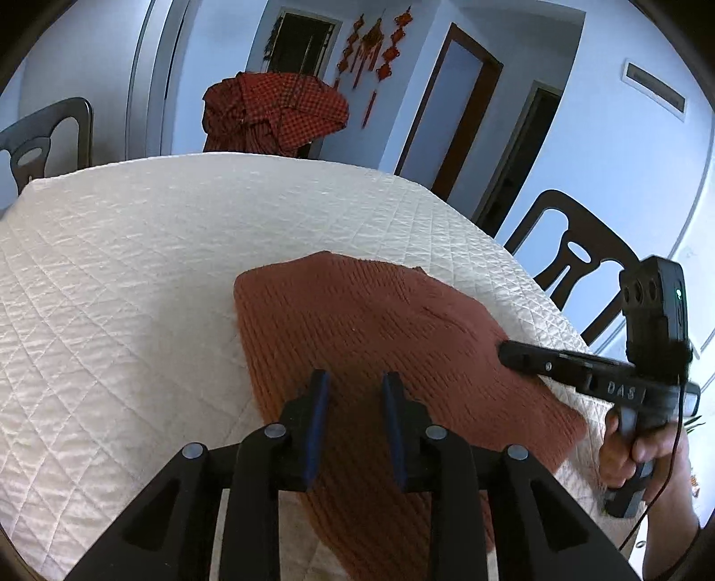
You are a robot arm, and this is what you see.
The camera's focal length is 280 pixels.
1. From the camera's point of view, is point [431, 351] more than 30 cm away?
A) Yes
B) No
B)
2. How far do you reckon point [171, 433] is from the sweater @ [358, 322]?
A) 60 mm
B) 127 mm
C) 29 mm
B)
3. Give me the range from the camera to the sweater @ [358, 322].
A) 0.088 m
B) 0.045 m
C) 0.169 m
C)
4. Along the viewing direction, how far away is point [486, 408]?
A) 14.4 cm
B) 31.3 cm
A)
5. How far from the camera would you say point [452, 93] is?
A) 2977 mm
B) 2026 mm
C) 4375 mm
B)
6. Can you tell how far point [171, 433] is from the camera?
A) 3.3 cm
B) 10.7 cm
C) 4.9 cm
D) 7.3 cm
B)
